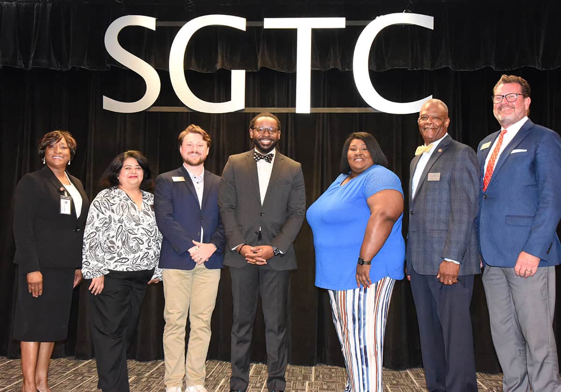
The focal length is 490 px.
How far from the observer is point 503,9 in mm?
4637

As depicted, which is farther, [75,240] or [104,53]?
[104,53]

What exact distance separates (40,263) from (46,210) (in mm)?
384

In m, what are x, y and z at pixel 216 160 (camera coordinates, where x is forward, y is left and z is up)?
(5.16, 0.67, 0.37)

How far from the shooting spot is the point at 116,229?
329cm

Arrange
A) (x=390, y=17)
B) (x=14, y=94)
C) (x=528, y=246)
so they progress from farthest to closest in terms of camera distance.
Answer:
1. (x=14, y=94)
2. (x=390, y=17)
3. (x=528, y=246)

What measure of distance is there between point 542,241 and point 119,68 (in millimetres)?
4296

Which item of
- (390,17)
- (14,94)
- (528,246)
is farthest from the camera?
(14,94)

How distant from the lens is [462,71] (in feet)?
16.5

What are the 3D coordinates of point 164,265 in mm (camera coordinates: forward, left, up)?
(3592, 844, -502)

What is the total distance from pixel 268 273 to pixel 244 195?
0.58 m

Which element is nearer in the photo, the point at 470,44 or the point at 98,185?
the point at 98,185

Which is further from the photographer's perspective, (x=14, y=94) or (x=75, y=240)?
(x=14, y=94)

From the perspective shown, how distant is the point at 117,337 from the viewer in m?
3.25

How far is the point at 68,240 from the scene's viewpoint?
363cm

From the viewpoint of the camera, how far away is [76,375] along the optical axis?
4367 mm

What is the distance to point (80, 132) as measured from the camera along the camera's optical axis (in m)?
5.28

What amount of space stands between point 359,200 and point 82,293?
3.38m

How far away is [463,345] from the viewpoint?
9.45 ft

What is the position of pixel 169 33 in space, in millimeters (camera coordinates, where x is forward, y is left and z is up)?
(4809, 1075, 1582)

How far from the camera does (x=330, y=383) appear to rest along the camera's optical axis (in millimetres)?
4293

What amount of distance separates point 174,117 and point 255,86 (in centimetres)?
92

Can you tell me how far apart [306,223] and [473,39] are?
7.73 feet
